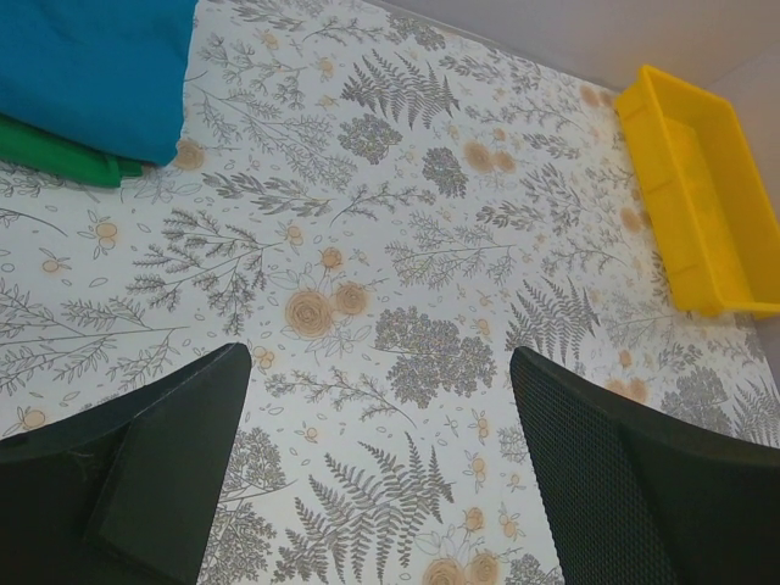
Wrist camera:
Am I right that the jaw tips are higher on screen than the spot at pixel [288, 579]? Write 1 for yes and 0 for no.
1

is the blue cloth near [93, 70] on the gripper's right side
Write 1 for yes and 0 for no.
0

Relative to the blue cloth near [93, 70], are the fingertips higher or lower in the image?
lower

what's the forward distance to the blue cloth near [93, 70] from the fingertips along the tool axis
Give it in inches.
9.3 inches

